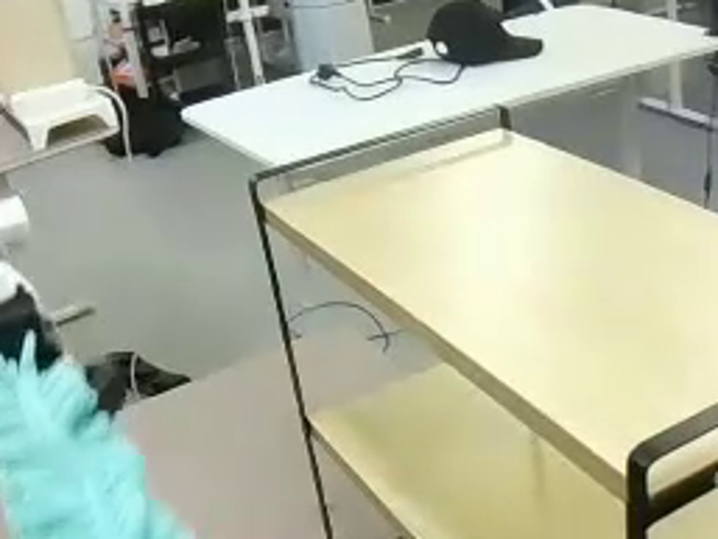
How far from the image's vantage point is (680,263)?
1.670 feet

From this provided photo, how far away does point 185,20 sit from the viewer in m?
4.679

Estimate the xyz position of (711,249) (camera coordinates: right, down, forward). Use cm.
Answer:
(18.4, -1.3, 51.4)

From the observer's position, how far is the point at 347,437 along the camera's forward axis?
753mm

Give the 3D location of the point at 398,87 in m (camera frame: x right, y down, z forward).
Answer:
(0.089, -0.416, 2.303)

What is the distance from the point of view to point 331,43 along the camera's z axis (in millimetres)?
3302

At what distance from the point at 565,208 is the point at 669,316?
14.7 cm

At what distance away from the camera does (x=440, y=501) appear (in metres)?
0.651

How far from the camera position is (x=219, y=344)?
9.729 feet

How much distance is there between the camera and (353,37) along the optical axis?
3.309m

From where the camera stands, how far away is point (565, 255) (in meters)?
0.543

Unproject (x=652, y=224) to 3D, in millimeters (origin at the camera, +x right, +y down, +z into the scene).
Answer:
(162, -27, 551)

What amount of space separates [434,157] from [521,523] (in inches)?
10.46

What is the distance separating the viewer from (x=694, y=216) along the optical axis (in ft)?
1.808
